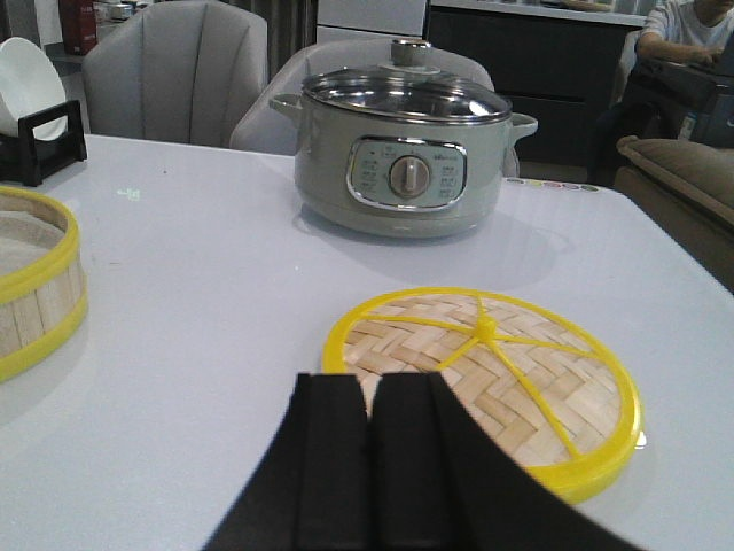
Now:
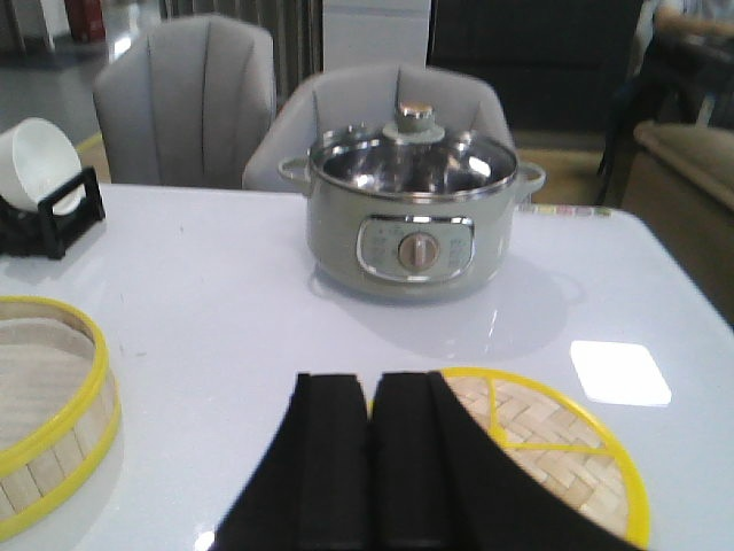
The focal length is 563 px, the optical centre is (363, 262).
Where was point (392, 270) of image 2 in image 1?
[382, 196]
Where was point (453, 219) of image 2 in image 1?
[446, 144]
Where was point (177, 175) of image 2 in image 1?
hidden
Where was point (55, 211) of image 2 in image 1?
[36, 136]
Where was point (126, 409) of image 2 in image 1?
[95, 304]
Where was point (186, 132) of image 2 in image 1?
[174, 115]
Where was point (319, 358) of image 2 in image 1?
[302, 278]
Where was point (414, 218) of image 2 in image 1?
[407, 139]
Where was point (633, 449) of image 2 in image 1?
[624, 366]
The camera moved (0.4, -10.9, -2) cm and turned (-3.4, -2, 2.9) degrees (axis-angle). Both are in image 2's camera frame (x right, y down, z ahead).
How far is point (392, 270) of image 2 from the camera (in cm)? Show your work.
Match in image 1: (382, 196)
Lens distortion: small
With the camera's turn undone = (382, 196) rotated by (3.4, 2, -2.9) degrees = (398, 160)
Disparity in y = 160 − 270 = -110 px
Pixels from centre = 160 − 262 = -102 px
Depth = (focal length × move down − pixels from centre × move ahead) ÷ disparity = (563 × (-10.9) − (-102) × (-2)) ÷ (-110) = (-6136.7 − 204) ÷ (-110) = -6340.7 ÷ (-110) = 57.6 cm
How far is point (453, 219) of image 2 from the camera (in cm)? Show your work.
Match in image 1: (446, 144)
Lens distortion: small
With the camera's turn undone = (446, 144) rotated by (3.4, 2, -2.9) degrees = (460, 103)
Disparity in y = 103 − 219 = -116 px
Pixels from centre = 103 − 262 = -159 px
Depth = (focal length × move down − pixels from centre × move ahead) ÷ disparity = (563 × (-10.9) − (-159) × (-2)) ÷ (-116) = (-6136.7 − 318) ÷ (-116) = -6454.7 ÷ (-116) = 55.6 cm
